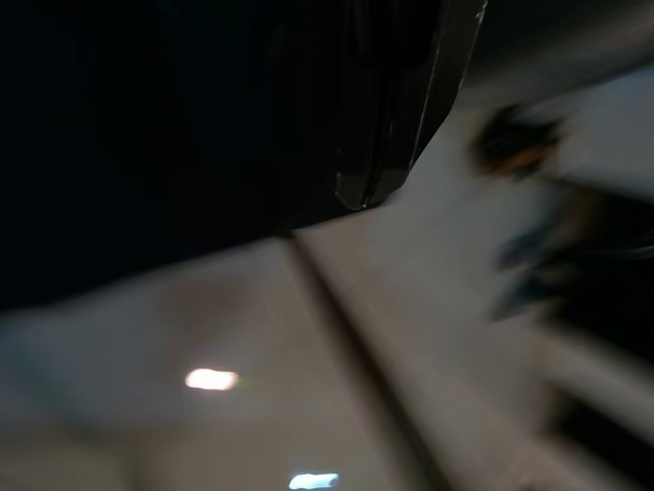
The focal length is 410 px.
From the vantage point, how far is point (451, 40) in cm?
6.3

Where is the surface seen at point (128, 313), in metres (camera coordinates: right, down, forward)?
(-0.379, 0.127, 0.764)

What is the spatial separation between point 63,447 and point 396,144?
0.978 metres

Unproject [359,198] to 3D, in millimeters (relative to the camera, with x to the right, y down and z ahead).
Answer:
(7, -11, 92)

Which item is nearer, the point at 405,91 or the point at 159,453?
the point at 405,91

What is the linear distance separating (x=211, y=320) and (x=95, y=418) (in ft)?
0.961

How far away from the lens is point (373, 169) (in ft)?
0.270

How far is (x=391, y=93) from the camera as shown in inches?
2.67

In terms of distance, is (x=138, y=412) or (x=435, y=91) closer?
(x=435, y=91)

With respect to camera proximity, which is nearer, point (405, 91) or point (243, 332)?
point (405, 91)

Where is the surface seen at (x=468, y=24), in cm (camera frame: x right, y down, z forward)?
(2.1, -3.4, 6.2)

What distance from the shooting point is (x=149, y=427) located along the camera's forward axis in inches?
33.16

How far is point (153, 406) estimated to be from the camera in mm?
834

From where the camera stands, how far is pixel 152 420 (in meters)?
0.842

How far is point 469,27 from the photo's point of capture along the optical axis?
62 millimetres

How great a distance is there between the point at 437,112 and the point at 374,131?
12 millimetres

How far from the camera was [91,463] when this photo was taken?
0.812 metres

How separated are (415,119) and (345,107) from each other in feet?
0.041

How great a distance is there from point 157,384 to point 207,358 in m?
0.109

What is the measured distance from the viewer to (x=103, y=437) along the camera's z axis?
0.807m
